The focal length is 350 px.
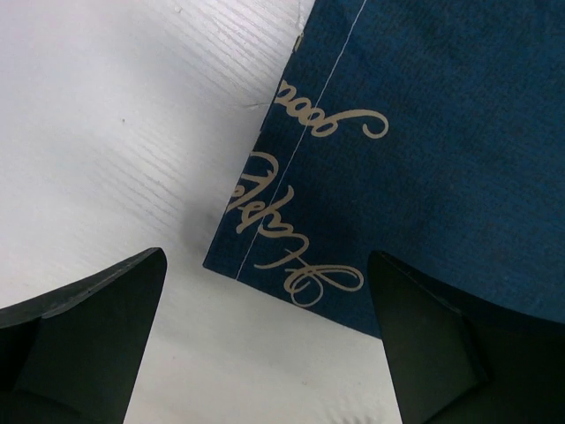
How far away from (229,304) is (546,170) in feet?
0.539

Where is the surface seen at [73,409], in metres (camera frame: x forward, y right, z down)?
(0.085, -0.051, 0.048)

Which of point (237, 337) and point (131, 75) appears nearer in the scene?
point (131, 75)

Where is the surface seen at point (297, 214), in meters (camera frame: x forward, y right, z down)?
(0.163, 0.009, -0.002)

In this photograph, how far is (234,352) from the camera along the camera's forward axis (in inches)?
7.45

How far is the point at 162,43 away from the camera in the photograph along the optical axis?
0.141m

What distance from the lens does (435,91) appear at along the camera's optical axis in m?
0.146

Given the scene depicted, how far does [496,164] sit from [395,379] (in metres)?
0.106

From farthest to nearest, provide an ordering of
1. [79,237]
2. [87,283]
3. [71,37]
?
[79,237]
[71,37]
[87,283]

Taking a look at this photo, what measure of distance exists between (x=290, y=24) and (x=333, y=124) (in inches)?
1.74

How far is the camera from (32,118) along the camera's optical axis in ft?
0.494

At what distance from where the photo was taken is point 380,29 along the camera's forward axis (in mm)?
139

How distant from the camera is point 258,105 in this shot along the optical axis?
0.149m

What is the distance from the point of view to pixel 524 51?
5.54 inches

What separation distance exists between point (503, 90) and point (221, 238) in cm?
14.1

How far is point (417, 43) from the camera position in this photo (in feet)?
0.460

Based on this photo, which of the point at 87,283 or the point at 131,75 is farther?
the point at 131,75

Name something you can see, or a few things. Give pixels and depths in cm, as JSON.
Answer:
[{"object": "table", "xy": [105, 132], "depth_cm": 15.3}]
